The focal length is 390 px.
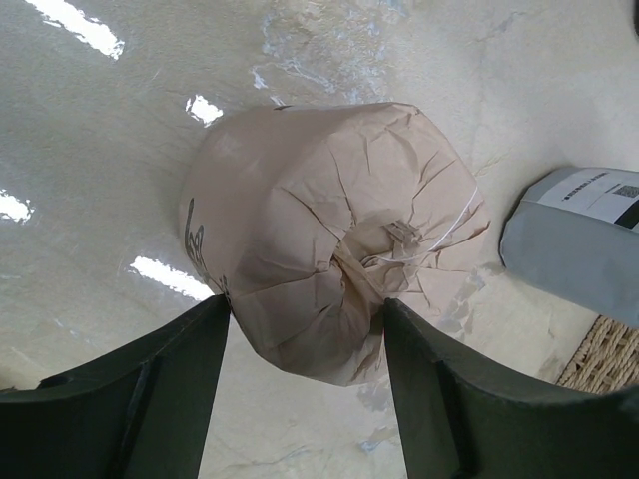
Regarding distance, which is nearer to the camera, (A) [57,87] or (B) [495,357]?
(A) [57,87]

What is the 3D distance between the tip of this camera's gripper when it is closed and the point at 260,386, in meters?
0.144

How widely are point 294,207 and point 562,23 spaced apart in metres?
0.299

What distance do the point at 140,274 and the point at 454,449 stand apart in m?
0.190

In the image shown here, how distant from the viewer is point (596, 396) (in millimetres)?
40

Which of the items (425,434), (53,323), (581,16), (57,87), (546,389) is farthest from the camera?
(581,16)

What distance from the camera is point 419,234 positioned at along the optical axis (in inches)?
5.52

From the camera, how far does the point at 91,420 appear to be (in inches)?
2.38

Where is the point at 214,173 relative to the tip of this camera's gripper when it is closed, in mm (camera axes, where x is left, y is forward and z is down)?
(39, 16, -54)

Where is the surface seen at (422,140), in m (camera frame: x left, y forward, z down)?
(-0.033, 0.131, -0.035)

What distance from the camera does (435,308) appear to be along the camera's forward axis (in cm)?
15.9

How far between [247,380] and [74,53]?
20.7 centimetres

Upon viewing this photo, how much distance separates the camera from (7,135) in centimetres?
17.1

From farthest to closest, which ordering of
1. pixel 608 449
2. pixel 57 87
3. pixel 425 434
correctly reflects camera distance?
pixel 57 87, pixel 425 434, pixel 608 449

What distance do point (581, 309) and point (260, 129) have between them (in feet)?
1.362

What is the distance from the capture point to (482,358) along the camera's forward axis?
8.9 cm

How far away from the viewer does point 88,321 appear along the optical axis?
20.7 centimetres

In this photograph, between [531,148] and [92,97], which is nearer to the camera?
[92,97]

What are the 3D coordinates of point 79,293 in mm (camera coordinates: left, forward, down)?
(129, 201, 27)

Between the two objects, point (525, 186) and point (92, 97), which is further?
point (525, 186)

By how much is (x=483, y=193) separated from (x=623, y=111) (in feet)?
0.572

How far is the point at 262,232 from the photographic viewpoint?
11.6 centimetres

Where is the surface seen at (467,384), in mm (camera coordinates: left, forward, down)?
(-26, 70, 26)

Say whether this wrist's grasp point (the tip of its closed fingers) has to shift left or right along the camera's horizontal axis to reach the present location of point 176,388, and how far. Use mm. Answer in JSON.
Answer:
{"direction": "left", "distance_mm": 29}

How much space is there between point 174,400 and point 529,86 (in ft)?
1.046

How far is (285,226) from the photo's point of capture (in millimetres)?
117

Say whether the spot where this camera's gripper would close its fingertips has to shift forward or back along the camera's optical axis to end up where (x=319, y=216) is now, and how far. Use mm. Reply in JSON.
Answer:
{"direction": "back", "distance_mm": 29}
